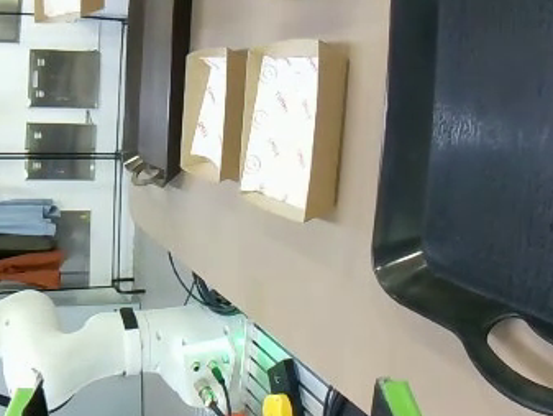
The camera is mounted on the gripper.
The distance from the surface at (x=333, y=91) to the metal rack at (x=35, y=158) is 382 cm.
Along the optical axis, the surface at (x=35, y=285) is offset behind the surface at (x=156, y=189) by 302 cm.
From the lens, the surface at (x=64, y=224) is about 401 cm away.
From the viewpoint of this photo, the metal rack at (x=35, y=158) is 387 cm away.
Measured in 3D, the distance from the surface at (x=9, y=196) to the surface at (x=273, y=50) is 378 cm.
The z-distance from the camera to the surface at (x=9, y=196) is 383 cm.
Of the surface at (x=273, y=50) and the surface at (x=22, y=36), the one sitting further away is the surface at (x=22, y=36).
